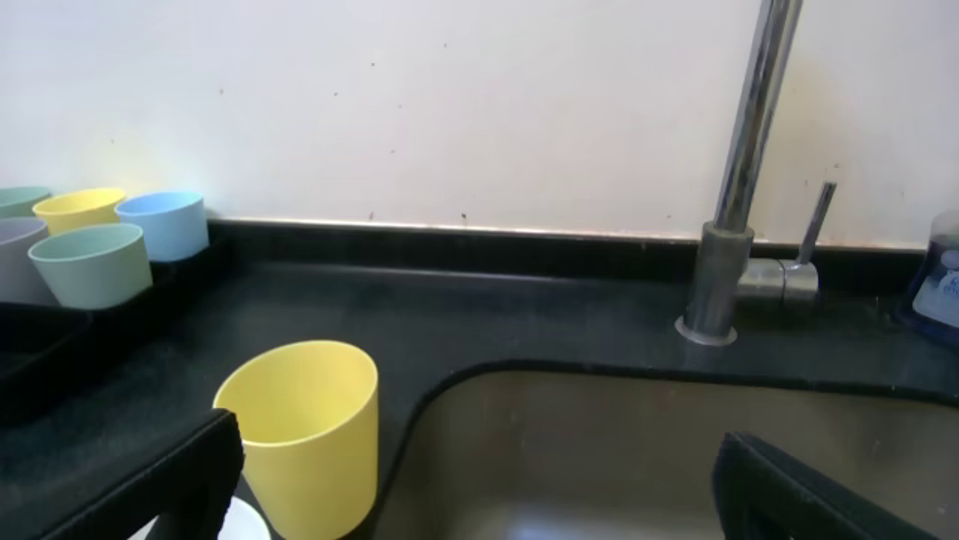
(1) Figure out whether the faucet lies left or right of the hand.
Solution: right
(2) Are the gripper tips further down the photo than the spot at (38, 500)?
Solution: no
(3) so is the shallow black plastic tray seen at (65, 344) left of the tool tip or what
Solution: yes
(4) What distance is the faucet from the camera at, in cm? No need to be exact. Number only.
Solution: 38
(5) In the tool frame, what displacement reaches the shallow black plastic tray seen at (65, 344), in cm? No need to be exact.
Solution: 30 left, then 13 down, then 20 forward
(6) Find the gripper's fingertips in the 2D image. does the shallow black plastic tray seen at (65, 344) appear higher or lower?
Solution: higher
